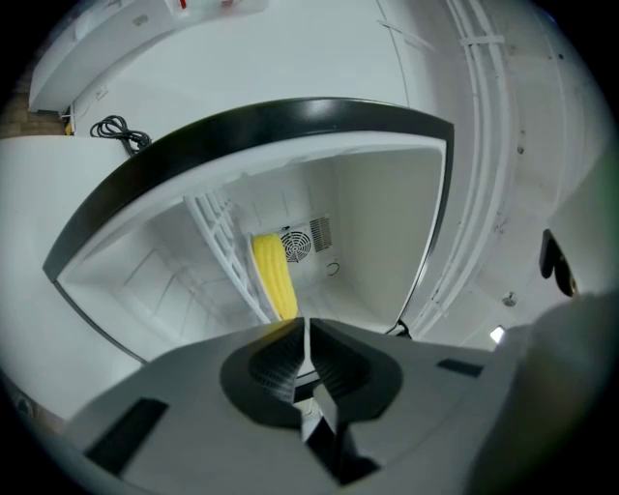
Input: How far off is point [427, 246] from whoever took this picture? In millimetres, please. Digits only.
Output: 161
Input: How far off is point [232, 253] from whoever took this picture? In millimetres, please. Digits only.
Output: 142
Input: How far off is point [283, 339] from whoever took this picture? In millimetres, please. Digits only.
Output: 75
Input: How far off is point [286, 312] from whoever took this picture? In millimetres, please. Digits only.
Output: 219
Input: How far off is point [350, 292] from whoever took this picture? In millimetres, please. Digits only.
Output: 389
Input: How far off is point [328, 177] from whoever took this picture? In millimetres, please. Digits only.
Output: 278
